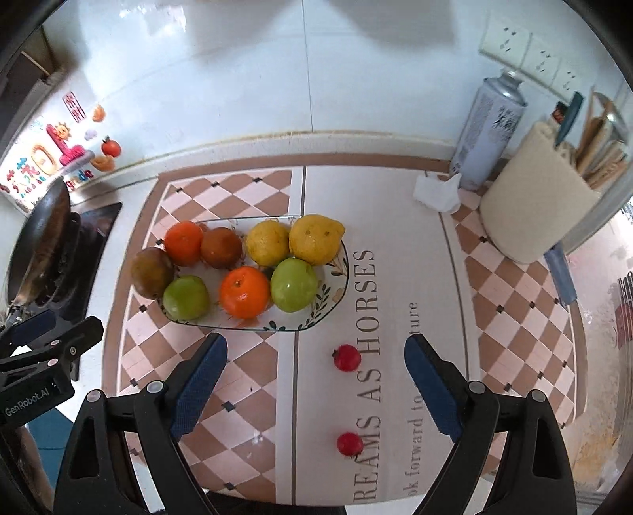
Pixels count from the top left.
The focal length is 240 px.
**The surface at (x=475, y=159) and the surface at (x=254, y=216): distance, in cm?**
39

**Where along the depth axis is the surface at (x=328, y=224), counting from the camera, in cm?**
28

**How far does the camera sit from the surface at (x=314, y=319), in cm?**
28

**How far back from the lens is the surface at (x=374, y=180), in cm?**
39

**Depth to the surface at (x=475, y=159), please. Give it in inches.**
13

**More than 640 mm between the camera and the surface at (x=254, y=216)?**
Nope

